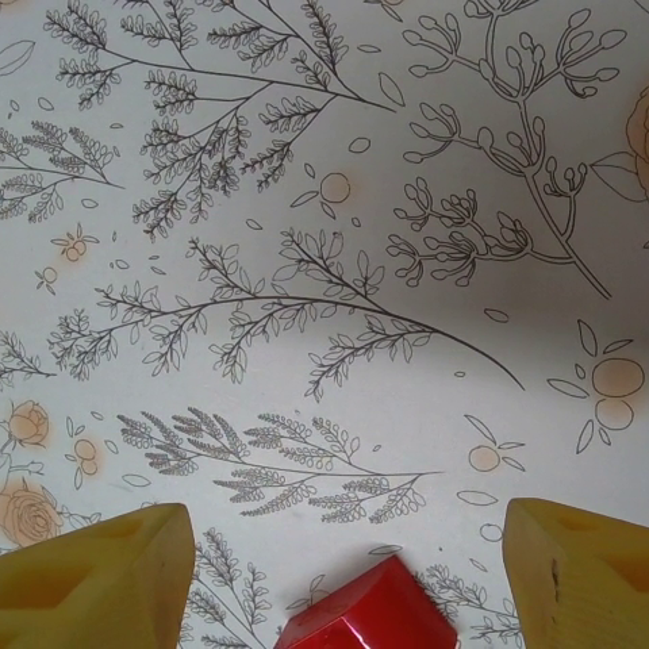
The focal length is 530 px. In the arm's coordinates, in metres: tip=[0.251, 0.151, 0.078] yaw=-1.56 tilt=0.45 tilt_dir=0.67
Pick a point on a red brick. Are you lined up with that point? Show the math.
Red brick: pixel (365, 611)
Where the gripper would land: (410, 423)
Error right in the image ≈ -0.011 m
Error up in the image ≈ -0.053 m
Image right, in the arm's axes = (cos(yaw), sin(yaw)) = (cos(-1.56), sin(-1.56)) = (0.011, -1.000)
Image up, in the arm's axes = (-sin(yaw), cos(yaw)) = (1.000, 0.011)
Move = error right × image right + error up × image up = -0.011 × (0.011, -1.000) + (-0.053) × (1.000, 0.011) = (-0.053, 0.010) m
Target = tip + move = (0.251, 0.151) + (-0.053, 0.010) = (0.198, 0.161) m
Length of the move = √((-0.053)² + 0.010²) = 0.054 m
Lined up (within 0.02 m)? 0.054 ≥ 0.02, so no
